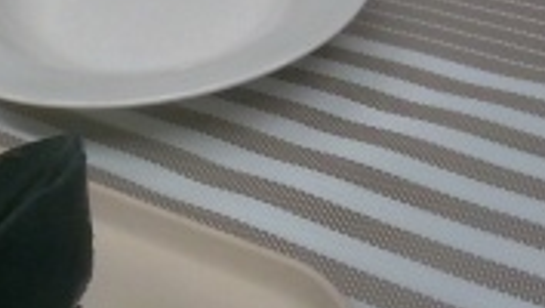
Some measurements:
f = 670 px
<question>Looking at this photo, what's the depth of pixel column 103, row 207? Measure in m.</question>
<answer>0.237</answer>
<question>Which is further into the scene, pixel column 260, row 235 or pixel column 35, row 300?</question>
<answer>pixel column 260, row 235</answer>
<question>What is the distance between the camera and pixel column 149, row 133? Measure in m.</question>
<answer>0.276</answer>
